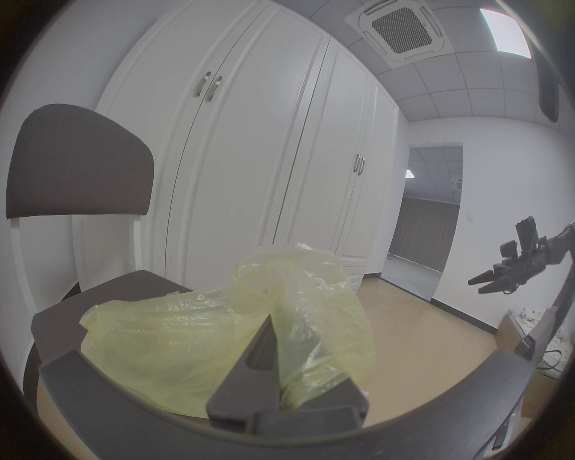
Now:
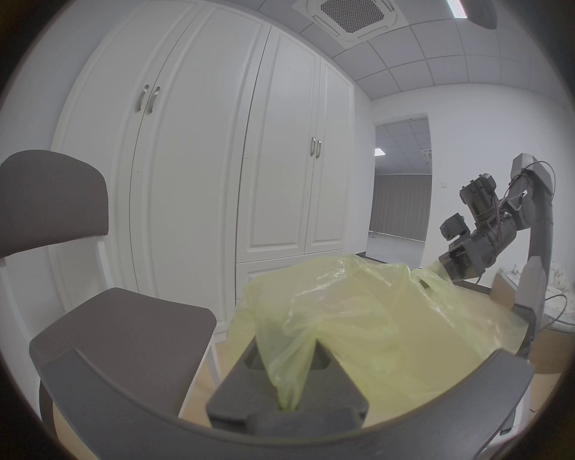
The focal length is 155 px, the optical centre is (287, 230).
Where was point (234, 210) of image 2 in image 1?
[277, 214]
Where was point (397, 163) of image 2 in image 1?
[424, 187]
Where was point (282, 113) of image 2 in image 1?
[334, 126]
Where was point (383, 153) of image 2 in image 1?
[412, 176]
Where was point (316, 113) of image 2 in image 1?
[363, 131]
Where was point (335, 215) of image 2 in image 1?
[365, 233]
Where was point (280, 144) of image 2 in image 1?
[329, 156]
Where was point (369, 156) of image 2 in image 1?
[401, 177]
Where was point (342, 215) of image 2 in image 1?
[372, 234]
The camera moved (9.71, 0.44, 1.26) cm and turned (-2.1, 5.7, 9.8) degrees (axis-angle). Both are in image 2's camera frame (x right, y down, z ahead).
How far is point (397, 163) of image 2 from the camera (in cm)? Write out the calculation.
Same point in image 1: (424, 187)
Lens distortion: too large to triangulate
Depth ≈ 429.7 cm
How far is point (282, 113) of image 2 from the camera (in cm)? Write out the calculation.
Same point in image 1: (334, 126)
Lens distortion: too large to triangulate
Depth ≈ 63.7 cm
